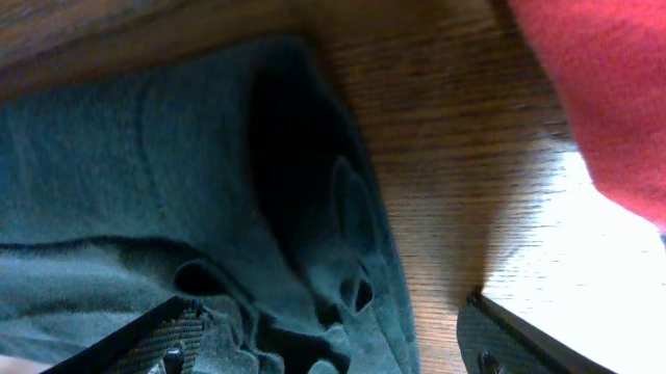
The arm brings its fingertips to the red cloth at (597, 37) by translating the gripper 4 centimetres to the right, 7 centimetres up and 2 centimetres back.
